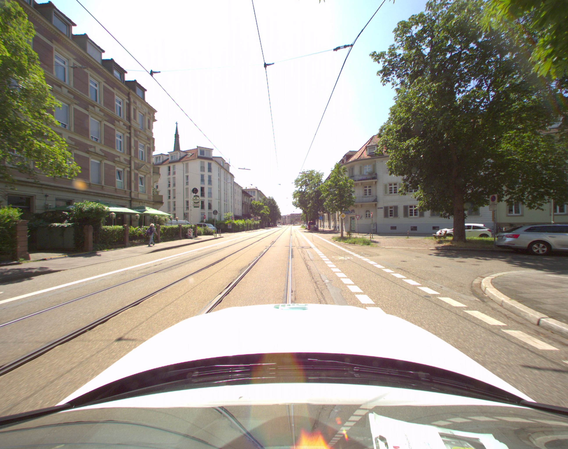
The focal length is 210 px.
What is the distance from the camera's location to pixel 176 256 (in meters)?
11.0

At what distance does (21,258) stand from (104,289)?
7078 millimetres

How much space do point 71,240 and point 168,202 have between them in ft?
132

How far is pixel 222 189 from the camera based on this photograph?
52245mm

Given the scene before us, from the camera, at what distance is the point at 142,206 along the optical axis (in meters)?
24.0

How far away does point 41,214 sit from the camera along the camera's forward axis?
14.6m

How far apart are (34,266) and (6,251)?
1286mm

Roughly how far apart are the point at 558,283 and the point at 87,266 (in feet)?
50.4

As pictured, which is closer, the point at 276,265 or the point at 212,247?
the point at 276,265

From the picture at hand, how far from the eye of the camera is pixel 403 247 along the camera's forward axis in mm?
13875

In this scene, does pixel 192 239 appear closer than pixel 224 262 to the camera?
No

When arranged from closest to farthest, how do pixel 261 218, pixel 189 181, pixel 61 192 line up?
pixel 61 192 → pixel 189 181 → pixel 261 218

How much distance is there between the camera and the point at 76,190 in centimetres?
1688

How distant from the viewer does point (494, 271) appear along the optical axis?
6770 mm

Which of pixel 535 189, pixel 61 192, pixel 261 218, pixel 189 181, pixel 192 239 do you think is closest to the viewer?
pixel 535 189

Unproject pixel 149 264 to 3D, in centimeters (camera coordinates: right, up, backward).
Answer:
(-573, -169, -882)

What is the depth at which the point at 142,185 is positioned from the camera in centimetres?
2467

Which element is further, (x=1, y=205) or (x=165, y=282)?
(x=1, y=205)

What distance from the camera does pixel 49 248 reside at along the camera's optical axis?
1169 cm

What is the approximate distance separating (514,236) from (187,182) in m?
49.0

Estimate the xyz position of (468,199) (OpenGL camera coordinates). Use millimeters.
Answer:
(12212, 1582, -14407)

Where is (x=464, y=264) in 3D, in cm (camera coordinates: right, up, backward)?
(656, -151, -788)

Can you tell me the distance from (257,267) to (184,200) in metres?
44.5
